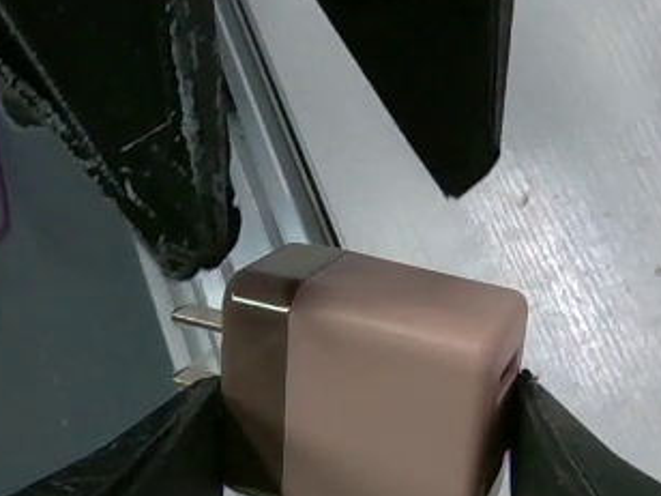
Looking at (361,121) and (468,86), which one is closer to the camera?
(468,86)

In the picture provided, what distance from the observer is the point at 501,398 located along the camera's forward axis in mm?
126

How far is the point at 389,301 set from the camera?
12.6 cm

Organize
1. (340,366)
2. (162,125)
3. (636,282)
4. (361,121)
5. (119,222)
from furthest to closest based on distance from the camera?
(119,222), (361,121), (636,282), (340,366), (162,125)

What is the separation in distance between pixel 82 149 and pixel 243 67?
288 mm

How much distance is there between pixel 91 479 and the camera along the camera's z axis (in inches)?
3.81

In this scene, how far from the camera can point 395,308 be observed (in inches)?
4.90

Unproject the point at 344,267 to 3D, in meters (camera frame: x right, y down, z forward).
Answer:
(0.002, 0.003, 0.137)

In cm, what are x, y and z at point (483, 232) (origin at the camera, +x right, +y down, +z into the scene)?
(5.9, -0.6, 31.9)

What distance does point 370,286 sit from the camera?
0.430 ft

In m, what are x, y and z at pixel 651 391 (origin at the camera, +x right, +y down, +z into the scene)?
(0.108, 0.048, 0.276)

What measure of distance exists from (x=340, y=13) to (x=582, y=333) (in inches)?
6.61

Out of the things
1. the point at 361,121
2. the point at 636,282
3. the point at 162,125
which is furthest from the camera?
the point at 361,121

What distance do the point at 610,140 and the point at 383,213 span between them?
0.095 m

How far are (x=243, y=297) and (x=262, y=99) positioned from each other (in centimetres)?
27.0

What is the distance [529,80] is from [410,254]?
81 millimetres

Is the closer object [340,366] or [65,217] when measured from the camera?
[340,366]

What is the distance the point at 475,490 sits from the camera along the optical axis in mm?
125

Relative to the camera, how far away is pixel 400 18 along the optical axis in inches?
6.38

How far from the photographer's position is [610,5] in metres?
0.305

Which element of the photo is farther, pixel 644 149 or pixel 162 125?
pixel 644 149

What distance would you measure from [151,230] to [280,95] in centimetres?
28.0

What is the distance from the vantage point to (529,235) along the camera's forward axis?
30.9 centimetres
